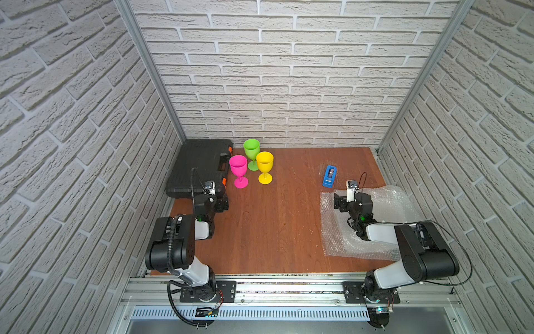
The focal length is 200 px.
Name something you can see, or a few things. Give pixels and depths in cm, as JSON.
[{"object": "yellow plastic wine glass", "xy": [265, 159], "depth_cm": 100.1}, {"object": "pink plastic wine glass", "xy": [239, 165], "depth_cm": 94.1}, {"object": "green plastic wine glass", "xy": [251, 146], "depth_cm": 104.9}, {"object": "black plastic tool case", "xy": [192, 151], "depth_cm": 111.5}]
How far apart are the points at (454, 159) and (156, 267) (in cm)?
101.8
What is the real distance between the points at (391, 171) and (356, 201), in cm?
57.5
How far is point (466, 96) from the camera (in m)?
0.71
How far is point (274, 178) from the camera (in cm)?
109.5
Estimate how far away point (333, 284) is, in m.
0.79
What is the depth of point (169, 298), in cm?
70.6
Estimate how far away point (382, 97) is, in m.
1.00
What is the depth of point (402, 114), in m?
1.03
